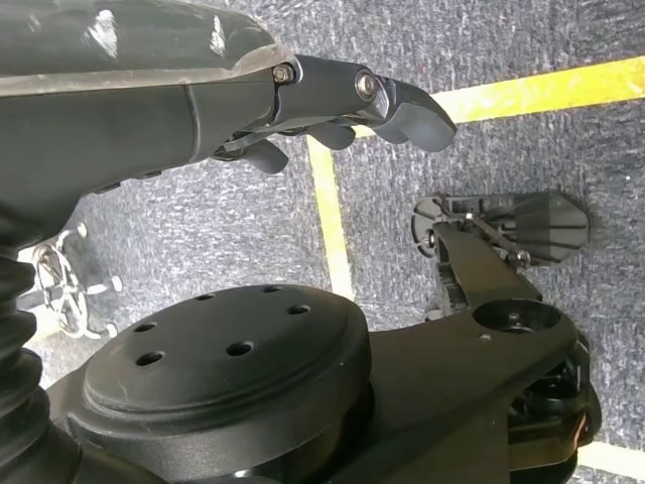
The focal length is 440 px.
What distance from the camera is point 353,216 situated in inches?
28.87

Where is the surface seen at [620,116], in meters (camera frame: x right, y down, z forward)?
(0.336, -0.142, 0.488)

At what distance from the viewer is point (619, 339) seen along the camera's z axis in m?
0.549

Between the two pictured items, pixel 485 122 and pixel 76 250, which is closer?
pixel 485 122

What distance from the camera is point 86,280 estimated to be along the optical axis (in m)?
1.370

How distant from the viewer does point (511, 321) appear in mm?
261

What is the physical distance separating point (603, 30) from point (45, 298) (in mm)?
1592

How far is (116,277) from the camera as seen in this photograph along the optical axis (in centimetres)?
125.7

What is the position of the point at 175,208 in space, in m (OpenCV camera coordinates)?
(-0.339, -0.078, 1.009)

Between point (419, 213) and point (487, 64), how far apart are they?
8.54 inches

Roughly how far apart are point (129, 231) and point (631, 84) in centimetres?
109.4

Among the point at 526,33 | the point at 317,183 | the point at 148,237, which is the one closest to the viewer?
the point at 526,33

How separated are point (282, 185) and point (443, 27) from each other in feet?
1.233

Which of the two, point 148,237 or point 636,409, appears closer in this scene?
point 636,409

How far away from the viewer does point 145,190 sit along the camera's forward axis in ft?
3.467

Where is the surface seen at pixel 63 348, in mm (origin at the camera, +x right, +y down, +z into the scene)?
(-945, 389, 1582)

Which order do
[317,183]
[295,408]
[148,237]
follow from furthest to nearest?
[148,237] → [317,183] → [295,408]

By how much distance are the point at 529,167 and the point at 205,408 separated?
0.543 m

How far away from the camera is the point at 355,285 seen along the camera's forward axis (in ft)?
2.530

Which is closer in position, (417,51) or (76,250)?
(417,51)

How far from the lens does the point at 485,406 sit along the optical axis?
0.569ft

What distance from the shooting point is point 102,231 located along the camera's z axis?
1.230 meters

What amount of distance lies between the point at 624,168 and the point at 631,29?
5.85 inches
